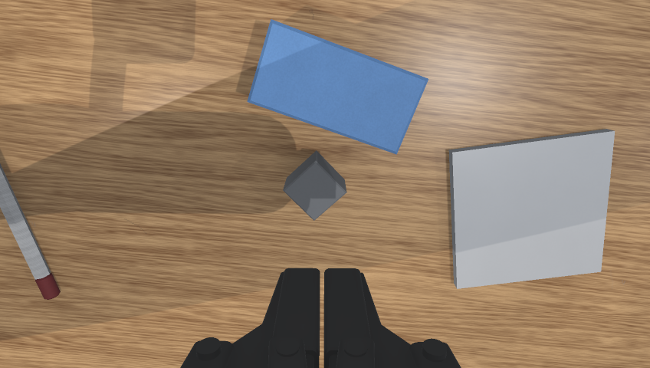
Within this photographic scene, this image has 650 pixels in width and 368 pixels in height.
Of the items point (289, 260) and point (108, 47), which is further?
point (289, 260)

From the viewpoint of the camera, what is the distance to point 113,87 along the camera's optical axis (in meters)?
0.20

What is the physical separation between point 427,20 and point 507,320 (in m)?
0.19

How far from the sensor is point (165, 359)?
25.5 cm

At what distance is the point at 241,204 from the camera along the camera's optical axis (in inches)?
8.71

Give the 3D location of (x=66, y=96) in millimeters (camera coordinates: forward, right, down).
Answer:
(202, -134, -45)

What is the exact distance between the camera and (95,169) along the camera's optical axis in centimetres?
21.4

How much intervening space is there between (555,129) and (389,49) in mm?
99

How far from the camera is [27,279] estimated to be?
236 mm

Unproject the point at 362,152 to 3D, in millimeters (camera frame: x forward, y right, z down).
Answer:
(212, 21, -17)

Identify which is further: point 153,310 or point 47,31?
point 153,310

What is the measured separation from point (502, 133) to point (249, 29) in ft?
0.46

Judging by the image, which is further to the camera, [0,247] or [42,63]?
[0,247]

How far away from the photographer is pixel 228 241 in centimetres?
22.9

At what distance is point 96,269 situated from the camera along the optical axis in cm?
23.4

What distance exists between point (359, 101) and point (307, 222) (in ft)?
0.27

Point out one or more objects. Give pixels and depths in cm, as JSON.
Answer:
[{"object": "tile", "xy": [530, 208], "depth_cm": 21.6}, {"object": "block", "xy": [315, 185], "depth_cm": 19.4}]

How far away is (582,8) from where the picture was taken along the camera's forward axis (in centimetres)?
19.0
